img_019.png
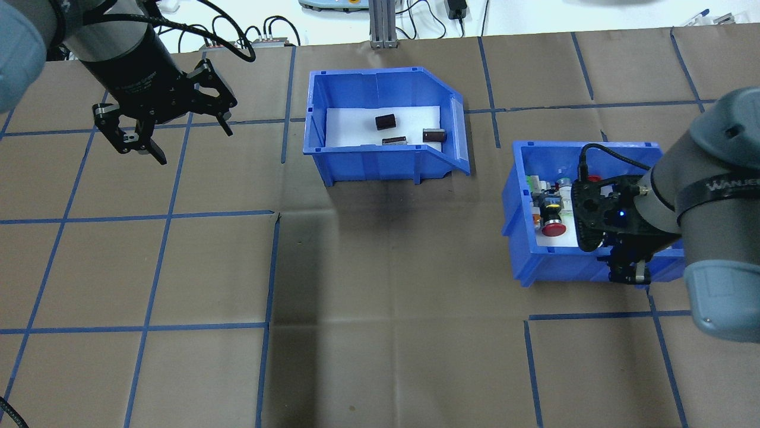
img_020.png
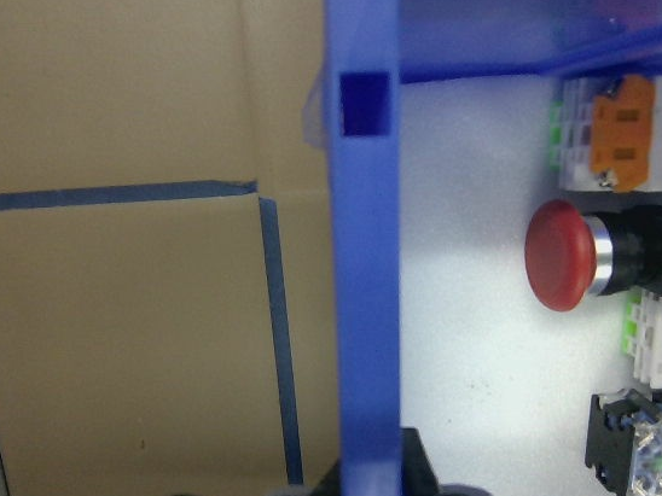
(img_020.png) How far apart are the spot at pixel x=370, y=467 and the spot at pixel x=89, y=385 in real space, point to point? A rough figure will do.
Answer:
Looks like 29 cm.
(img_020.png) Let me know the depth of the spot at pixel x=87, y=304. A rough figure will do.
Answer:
The camera is 34 cm from the spot at pixel x=87, y=304.
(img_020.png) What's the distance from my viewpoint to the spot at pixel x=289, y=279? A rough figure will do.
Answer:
I'd estimate 34 cm.
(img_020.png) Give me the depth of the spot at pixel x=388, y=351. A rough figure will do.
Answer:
Around 11 cm.
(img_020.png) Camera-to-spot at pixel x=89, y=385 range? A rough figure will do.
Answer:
I'd estimate 35 cm.
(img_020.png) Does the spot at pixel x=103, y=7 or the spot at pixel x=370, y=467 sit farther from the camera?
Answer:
The farther one is the spot at pixel x=103, y=7.
